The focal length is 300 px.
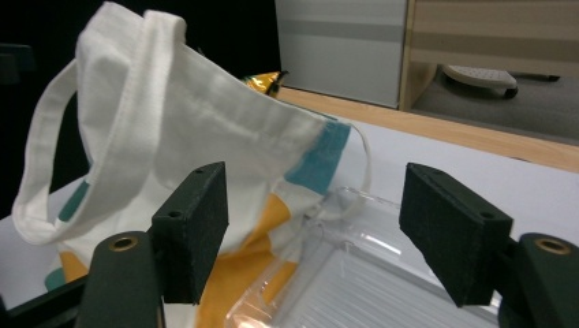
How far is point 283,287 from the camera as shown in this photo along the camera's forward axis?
0.925ft

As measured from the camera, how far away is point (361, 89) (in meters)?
1.637

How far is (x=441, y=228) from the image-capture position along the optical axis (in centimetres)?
8.2

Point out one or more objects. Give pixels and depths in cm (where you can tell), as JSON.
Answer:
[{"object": "tray", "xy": [355, 272], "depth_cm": 28.6}, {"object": "bag", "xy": [170, 123]}]

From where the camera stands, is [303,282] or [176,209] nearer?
[176,209]

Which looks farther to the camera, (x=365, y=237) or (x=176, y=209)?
(x=365, y=237)

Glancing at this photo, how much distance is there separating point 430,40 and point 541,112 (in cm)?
71.4

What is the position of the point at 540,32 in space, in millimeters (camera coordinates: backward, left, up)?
(-1082, -921, 483)

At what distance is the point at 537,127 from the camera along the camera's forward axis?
138.1 cm

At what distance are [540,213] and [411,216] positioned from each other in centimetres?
31.4

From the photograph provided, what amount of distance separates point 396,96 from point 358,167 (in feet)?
4.169

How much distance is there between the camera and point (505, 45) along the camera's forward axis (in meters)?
1.165

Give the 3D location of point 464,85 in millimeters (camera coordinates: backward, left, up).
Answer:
(-1781, -1063, 473)

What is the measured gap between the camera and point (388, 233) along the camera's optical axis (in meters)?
0.318

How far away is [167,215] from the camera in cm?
7.0

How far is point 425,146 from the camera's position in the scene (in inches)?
16.80

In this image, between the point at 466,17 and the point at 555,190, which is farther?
the point at 466,17

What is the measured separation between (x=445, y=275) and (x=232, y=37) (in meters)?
1.627
